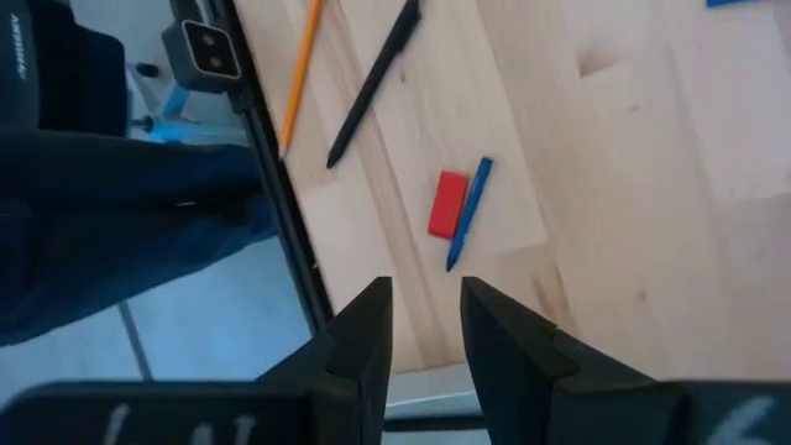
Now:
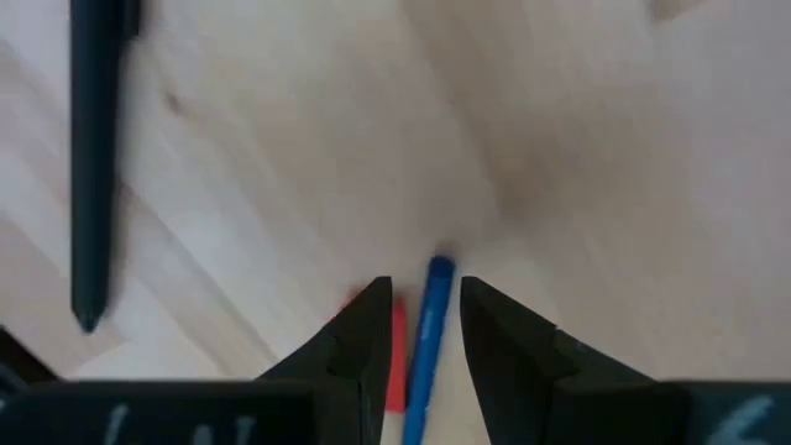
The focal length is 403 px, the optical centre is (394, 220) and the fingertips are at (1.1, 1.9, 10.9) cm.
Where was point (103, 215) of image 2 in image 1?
[361, 114]
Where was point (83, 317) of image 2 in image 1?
[330, 160]
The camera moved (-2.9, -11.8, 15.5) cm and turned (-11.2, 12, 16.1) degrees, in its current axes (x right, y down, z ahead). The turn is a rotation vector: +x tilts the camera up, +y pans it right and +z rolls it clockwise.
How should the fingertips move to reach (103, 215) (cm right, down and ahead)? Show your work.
Same point in image 1: (361, 114)
Lens distortion: small
Without the rotation = (361, 114) rotated by (11.2, -12, -16.1) degrees = (224, 45)
Disparity in y = 45 - 215 = -170 px
Pixels from centre = 45 - 220 = -175 px
Depth = (focal length * move down - pixels from centre * move ahead) / disparity = (403 * (-11.8) - (-175) * 15.5) / (-170) = (-4755.4 - (-2712.5)) / (-170) = -2042.9 / (-170) = 12.0 cm
Right of the camera: about -8.8 cm
Down from the camera: about -0.2 cm
From the fingertips = (right, down, depth) - fingertips = (-8.8, -0.2, 12.0) - (1.1, 1.9, 10.9) = (-9.9, -2.1, 1.1) cm
Is that point where the fingertips would close? no
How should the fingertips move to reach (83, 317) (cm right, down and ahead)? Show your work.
Same point in image 1: (330, 160)
Lens distortion: small
Without the rotation = (330, 160) rotated by (11.2, -12, -16.1) degrees = (207, 106)
Disparity in y = 106 - 317 = -211 px
Pixels from centre = 106 - 220 = -114 px
Depth = (focal length * move down - pixels from centre * move ahead) / disparity = (403 * (-11.8) - (-114) * 15.5) / (-211) = (-4755.4 - (-1767)) / (-211) = -2988.4 / (-211) = 14.2 cm
Right of the camera = (x - centre x) * depth / focal length = (83 - 394) * 14.2 / 403 = -11.0 cm
Down from the camera = (y - centre y) * depth / focal length = (317 - 220) * 14.2 / 403 = 3.4 cm
From the fingertips = (right, down, depth) - fingertips = (-11.0, 3.4, 14.2) - (1.1, 1.9, 10.9) = (-12.1, 1.5, 3.3) cm
Is that point where the fingertips would close? no
